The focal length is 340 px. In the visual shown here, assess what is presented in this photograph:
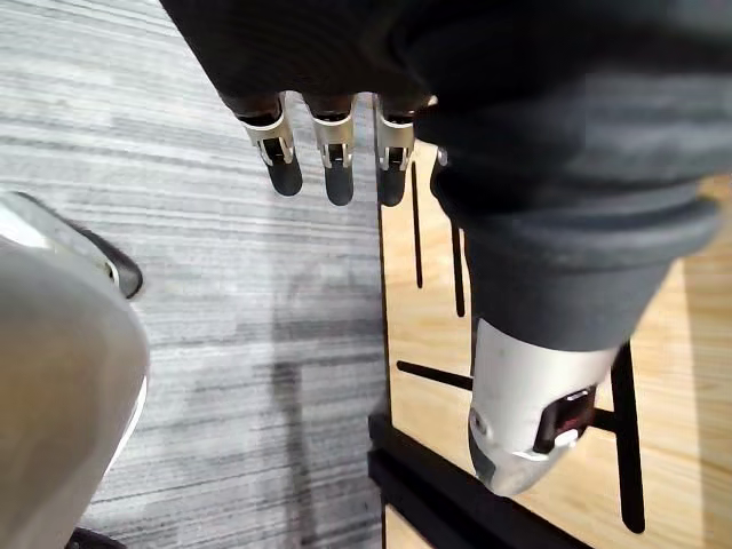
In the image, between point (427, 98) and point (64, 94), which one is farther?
point (64, 94)

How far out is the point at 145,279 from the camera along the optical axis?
0.566 metres

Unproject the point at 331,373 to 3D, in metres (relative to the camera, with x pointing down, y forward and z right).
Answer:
(0.173, 0.674, -0.088)

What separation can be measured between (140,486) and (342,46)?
69.1 centimetres

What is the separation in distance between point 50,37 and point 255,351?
625 millimetres

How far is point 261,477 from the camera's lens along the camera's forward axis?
0.606 meters

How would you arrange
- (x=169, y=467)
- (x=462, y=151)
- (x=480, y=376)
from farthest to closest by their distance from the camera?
(x=169, y=467), (x=480, y=376), (x=462, y=151)

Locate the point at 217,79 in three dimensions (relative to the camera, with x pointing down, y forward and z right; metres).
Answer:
(-0.058, 0.097, -0.045)

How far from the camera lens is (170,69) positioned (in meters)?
0.625

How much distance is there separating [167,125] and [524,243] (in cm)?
72.8

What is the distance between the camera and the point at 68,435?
6.63 inches

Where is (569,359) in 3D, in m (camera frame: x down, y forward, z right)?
(0.016, 0.073, 0.041)

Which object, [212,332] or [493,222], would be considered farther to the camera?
[212,332]

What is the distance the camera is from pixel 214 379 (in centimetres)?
59.3

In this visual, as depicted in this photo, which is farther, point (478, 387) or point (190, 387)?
point (190, 387)

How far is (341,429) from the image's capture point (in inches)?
26.43

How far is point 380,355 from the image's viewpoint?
0.717 m

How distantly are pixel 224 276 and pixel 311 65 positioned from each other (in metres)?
0.590

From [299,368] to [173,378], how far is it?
0.674ft

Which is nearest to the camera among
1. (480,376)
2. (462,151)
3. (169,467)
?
(462,151)

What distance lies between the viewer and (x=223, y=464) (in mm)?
585

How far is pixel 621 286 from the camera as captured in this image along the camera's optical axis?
0.215 ft

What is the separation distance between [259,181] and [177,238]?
0.590 ft
